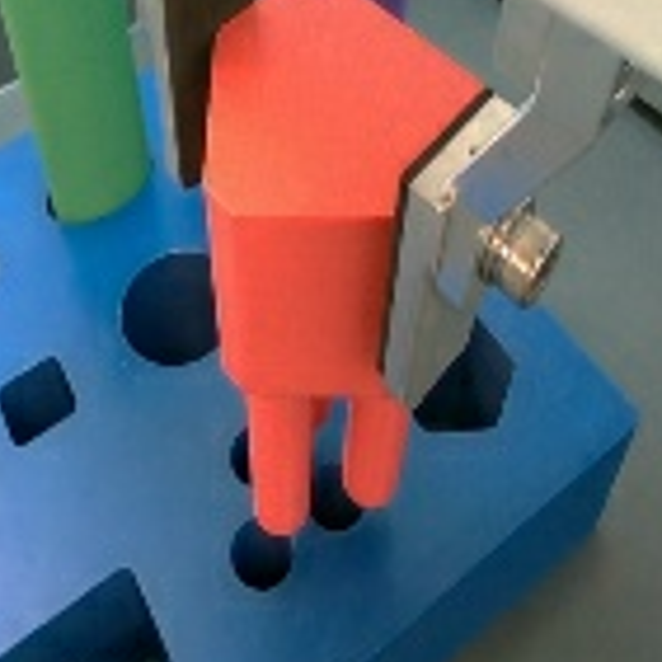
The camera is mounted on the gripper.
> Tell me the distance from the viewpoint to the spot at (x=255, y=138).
12.5 cm
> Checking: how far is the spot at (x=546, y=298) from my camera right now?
33.6 cm
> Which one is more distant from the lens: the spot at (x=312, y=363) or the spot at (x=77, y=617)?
the spot at (x=77, y=617)
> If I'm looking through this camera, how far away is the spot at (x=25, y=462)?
22.9 cm
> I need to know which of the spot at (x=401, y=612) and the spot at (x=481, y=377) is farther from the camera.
the spot at (x=481, y=377)
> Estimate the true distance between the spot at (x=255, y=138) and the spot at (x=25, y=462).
14.7 cm
